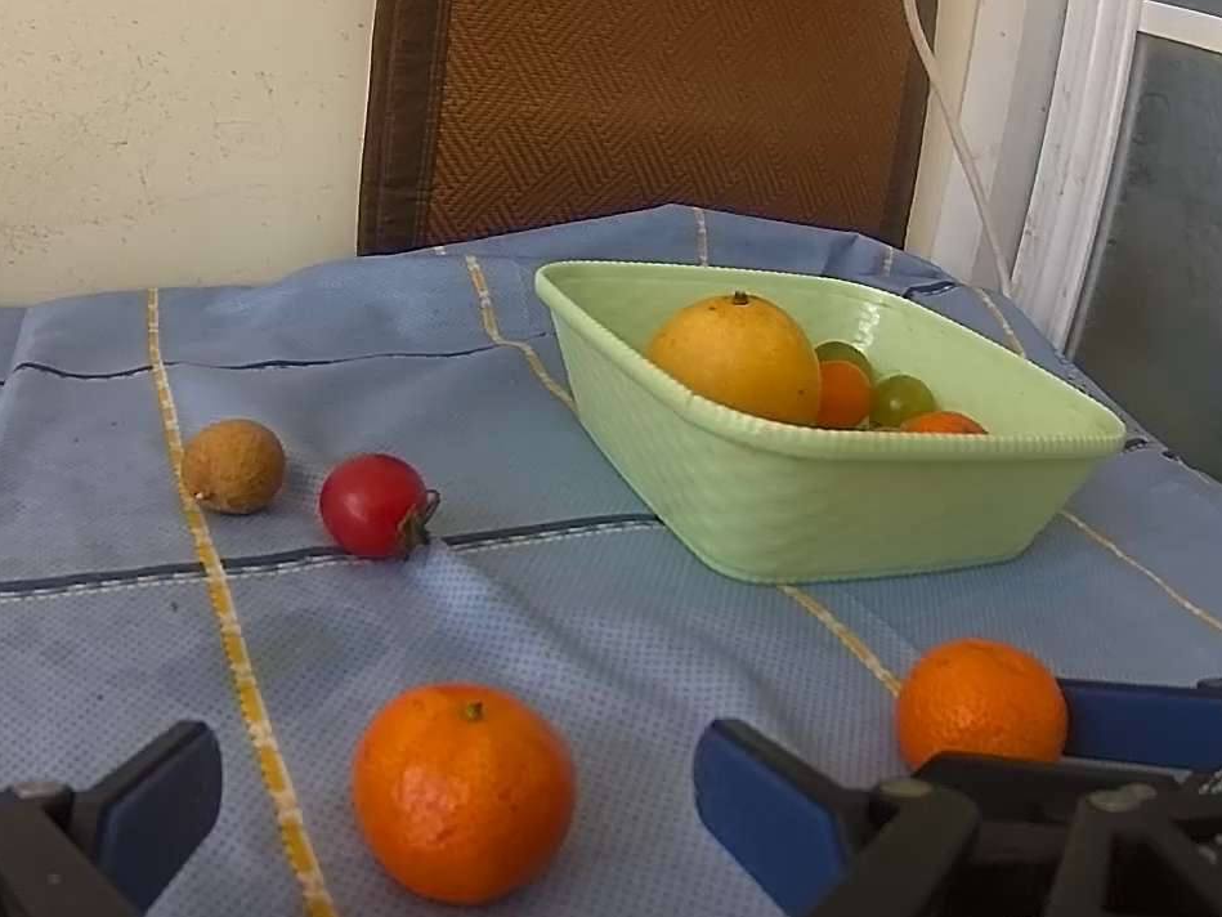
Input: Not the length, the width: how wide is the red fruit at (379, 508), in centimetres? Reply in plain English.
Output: The width across the red fruit at (379, 508) works out to 3 centimetres.
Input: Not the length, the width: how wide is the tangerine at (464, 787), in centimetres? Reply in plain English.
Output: The width across the tangerine at (464, 787) works out to 4 centimetres.
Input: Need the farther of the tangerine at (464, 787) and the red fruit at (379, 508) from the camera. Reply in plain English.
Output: Of the tangerine at (464, 787) and the red fruit at (379, 508), the camera is farther from the red fruit.
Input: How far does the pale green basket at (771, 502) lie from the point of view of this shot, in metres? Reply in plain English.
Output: The z-distance from the camera to the pale green basket at (771, 502) is 0.24 metres.
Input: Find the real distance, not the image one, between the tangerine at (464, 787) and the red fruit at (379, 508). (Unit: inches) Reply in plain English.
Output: Measured in 3D, the distance from the tangerine at (464, 787) to the red fruit at (379, 508) is 4 inches.
